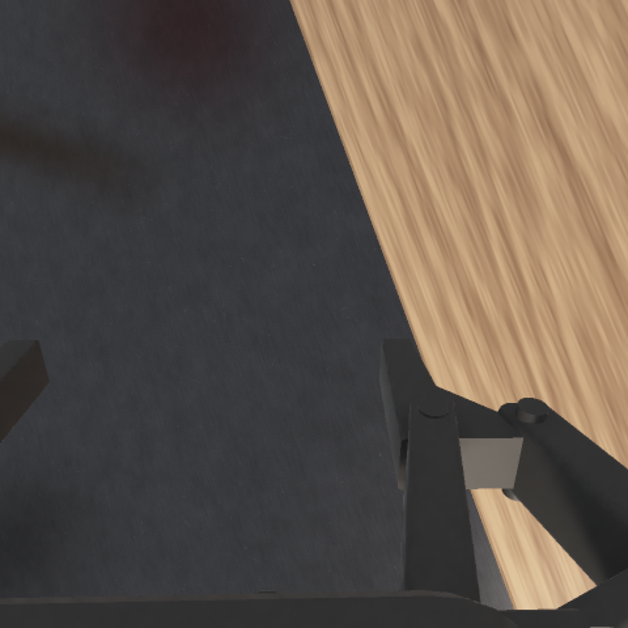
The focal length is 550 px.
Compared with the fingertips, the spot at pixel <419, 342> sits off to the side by 7.2 cm right.
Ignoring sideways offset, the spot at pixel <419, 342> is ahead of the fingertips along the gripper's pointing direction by 16.2 cm.
